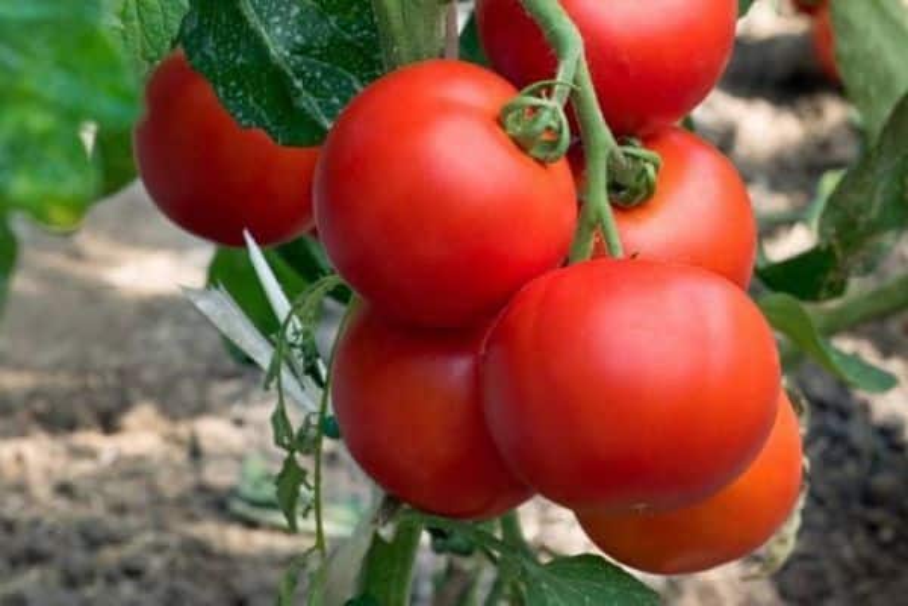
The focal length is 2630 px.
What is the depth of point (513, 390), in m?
0.621
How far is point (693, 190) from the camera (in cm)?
66.2
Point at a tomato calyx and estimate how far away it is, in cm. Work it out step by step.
Position in the image: (539, 121)
Edges: (530, 85), (548, 162)
Apparent span = √((548 − 530)² + (162 − 85)²) = 79 px
Physical span ≈ 1.9 cm
Depth = focal length × physical span / apparent span = 2630 × 1.9 / 79 = 63.3 cm
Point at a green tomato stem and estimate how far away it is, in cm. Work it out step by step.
Position in the image: (593, 171)
Edges: (584, 58), (590, 255)
Apparent span = √((590 − 584)² + (255 − 58)²) = 197 px
Physical span ≈ 4.7 cm
Depth = focal length × physical span / apparent span = 2630 × 4.7 / 197 = 62.7 cm
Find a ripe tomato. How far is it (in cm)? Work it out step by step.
Position in the image: (628, 384)
Edges: (486, 390), (780, 377)
Apparent span = √((780 − 486)² + (390 − 377)²) = 294 px
Physical span ≈ 6.8 cm
Depth = focal length × physical span / apparent span = 2630 × 6.8 / 294 = 60.8 cm
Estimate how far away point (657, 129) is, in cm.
68.0
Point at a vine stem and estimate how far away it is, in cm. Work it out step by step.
Position in the image: (321, 440)
Edges: (321, 555), (354, 300)
Apparent span = √((354 − 321)² + (555 − 300)²) = 257 px
Physical span ≈ 7.4 cm
Depth = focal length × physical span / apparent span = 2630 × 7.4 / 257 = 75.7 cm
